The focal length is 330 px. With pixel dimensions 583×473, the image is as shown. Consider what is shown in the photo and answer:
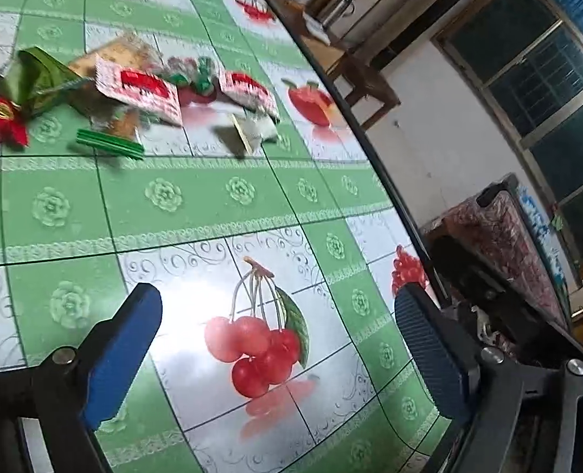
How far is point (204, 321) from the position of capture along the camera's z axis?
0.169m

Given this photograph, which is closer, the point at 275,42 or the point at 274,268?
the point at 274,268

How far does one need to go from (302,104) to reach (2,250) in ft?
1.049

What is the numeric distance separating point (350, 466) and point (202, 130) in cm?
25.8

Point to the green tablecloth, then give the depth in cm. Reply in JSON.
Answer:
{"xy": [197, 198], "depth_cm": 20.3}

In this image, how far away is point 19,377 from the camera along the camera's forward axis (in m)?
0.058

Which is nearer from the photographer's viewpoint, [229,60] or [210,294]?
[210,294]

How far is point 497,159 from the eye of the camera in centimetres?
244.8

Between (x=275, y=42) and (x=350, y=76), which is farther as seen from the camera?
(x=350, y=76)

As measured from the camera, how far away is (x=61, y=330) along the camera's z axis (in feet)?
0.389

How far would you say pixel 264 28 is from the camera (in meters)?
0.392

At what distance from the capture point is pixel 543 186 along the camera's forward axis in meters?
2.352

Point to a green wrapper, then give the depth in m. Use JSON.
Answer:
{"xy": [39, 84], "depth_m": 0.123}

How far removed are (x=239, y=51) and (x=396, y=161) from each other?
98.27 inches

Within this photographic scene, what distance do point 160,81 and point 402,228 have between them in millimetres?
285

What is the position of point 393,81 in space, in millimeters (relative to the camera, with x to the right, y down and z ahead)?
(944, -1379, 2699)

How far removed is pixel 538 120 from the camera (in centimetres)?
222.0

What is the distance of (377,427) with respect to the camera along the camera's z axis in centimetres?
20.9

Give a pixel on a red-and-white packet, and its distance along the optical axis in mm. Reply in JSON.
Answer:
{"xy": [137, 92], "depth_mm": 181}

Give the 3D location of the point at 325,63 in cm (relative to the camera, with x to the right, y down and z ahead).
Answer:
(23.7, -115.3, 202.6)
